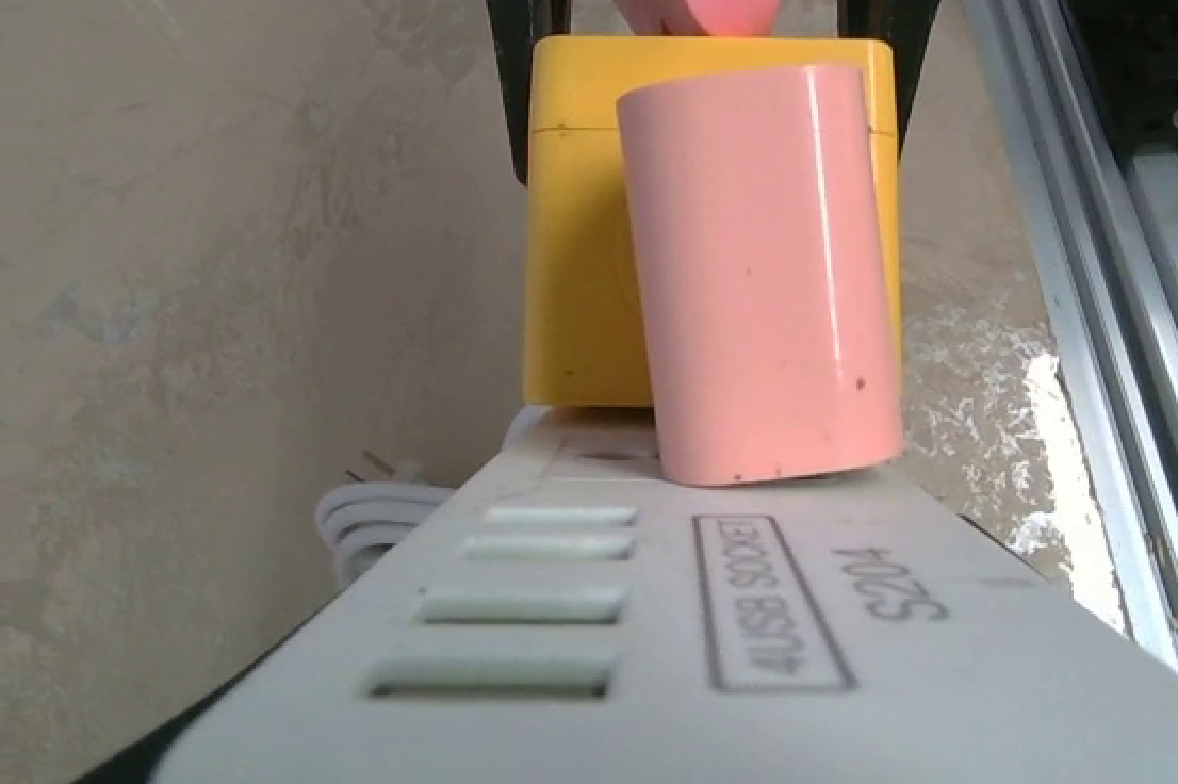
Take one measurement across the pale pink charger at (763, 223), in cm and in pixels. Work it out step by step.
Real size ≈ 4.2 cm
Opposite edges: (745, 72), (795, 478)
Apparent size = sqrt((795 - 745)^2 + (478 - 72)^2) = 409 px
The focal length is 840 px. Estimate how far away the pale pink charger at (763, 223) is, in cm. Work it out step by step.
Depth = focal length * real size / apparent size = 840 * 4.2 / 409 = 8.6 cm
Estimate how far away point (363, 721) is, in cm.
3.8
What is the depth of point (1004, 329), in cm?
36.1
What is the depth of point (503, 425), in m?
0.36
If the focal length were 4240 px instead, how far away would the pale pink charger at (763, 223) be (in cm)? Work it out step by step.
Depth = focal length * real size / apparent size = 4240 * 4.2 / 409 = 43.5 cm
